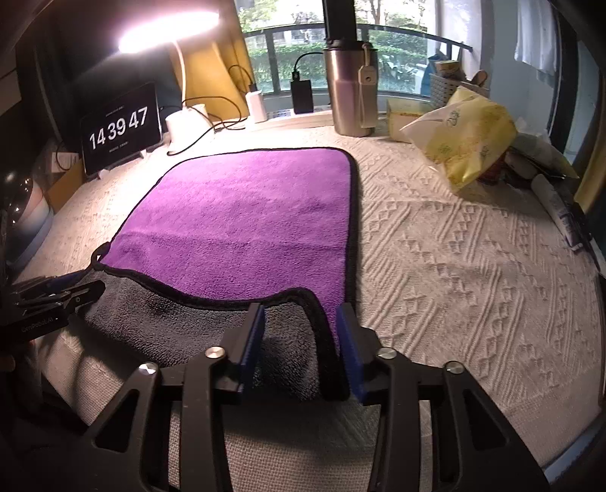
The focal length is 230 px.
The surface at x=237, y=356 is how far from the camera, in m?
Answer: Around 0.077 m.
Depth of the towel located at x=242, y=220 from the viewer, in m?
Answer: Around 0.226 m.
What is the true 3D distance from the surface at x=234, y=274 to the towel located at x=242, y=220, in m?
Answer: I get 0.065 m.
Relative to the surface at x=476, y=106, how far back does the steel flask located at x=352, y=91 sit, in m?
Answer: 0.129 m more distance.
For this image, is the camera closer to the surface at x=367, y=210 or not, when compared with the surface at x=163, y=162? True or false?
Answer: true
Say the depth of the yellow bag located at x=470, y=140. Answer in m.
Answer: Roughly 0.182 m.
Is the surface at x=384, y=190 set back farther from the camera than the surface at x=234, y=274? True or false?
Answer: true
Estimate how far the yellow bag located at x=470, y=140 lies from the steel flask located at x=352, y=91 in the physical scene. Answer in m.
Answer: It's about 0.192 m.
